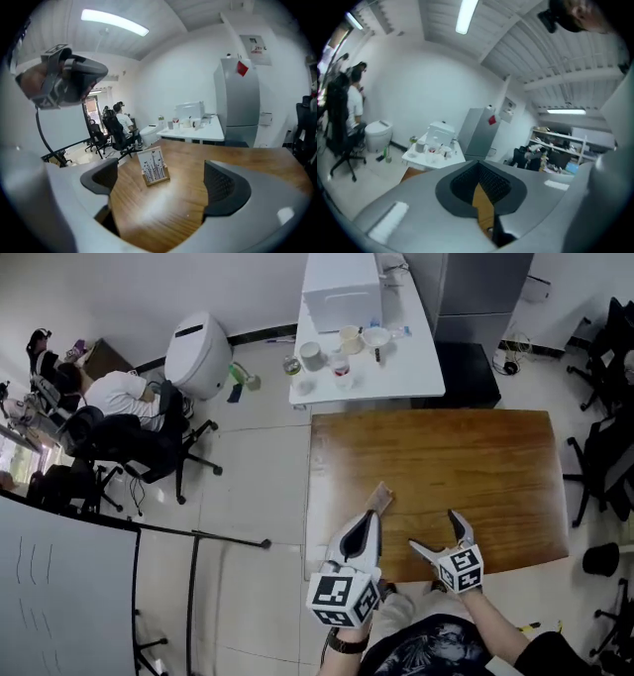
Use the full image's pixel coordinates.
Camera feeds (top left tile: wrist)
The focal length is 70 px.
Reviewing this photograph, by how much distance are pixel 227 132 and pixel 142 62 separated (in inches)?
115.75

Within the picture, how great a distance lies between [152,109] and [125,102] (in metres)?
1.82

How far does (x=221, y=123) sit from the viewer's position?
3.285ft

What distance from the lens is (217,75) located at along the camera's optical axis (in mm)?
854

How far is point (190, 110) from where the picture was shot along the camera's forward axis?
2.802ft

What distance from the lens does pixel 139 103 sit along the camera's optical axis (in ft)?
8.86

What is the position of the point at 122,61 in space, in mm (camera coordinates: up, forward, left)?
(2380, 2125, 1371)

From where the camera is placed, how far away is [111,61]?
1951 mm

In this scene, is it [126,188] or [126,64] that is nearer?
[126,188]

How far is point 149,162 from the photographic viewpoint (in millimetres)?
283

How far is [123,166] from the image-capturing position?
1.337ft

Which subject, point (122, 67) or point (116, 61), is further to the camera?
point (122, 67)

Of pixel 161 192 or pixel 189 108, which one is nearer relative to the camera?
pixel 161 192

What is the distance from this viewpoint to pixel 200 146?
468 millimetres

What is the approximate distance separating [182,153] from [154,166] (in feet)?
0.76

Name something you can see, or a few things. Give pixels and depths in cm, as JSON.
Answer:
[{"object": "card", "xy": [152, 164], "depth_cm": 28.5}, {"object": "stand", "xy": [157, 182], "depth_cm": 27.7}]

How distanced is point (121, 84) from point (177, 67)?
117.71 inches

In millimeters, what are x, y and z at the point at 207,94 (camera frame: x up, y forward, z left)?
(616, 1275, -963)
